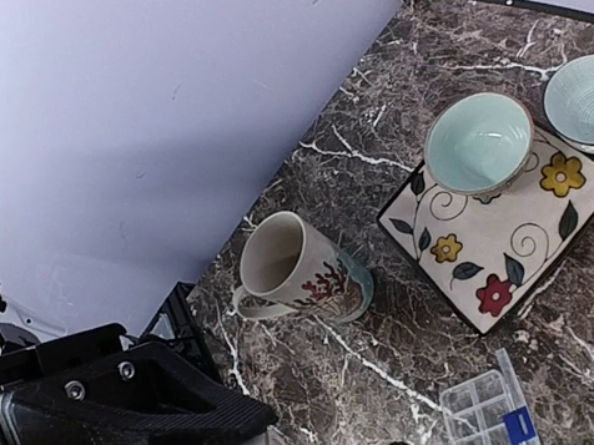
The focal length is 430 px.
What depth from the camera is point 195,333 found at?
70.2cm

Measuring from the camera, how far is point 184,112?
665 mm

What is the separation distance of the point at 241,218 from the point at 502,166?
0.510 metres

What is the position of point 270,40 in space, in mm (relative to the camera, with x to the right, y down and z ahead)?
(-42, -306, 675)

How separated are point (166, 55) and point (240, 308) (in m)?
0.404

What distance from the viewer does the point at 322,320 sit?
528mm

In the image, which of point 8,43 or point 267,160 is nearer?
point 8,43

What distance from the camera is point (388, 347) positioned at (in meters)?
0.449

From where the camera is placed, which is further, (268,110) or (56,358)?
(268,110)

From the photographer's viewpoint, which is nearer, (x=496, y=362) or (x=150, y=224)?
(x=496, y=362)

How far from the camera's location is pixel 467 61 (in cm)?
53.7

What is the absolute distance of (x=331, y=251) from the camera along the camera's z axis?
43.7 cm

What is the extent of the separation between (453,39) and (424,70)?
0.068m

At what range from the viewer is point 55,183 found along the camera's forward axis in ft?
2.011

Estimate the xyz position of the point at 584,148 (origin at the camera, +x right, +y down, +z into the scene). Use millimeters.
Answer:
(268, -72, 334)

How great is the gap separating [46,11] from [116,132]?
22.5 cm

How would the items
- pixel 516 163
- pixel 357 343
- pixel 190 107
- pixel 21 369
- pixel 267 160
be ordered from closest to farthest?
pixel 21 369 → pixel 516 163 → pixel 357 343 → pixel 190 107 → pixel 267 160

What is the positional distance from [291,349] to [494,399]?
278 mm

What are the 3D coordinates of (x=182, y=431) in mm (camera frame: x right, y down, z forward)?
(-27, 50, 90)

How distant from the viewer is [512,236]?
0.393 m

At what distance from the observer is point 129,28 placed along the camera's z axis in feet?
1.854

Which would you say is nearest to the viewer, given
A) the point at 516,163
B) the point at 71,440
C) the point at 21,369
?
the point at 71,440

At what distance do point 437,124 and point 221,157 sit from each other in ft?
1.329
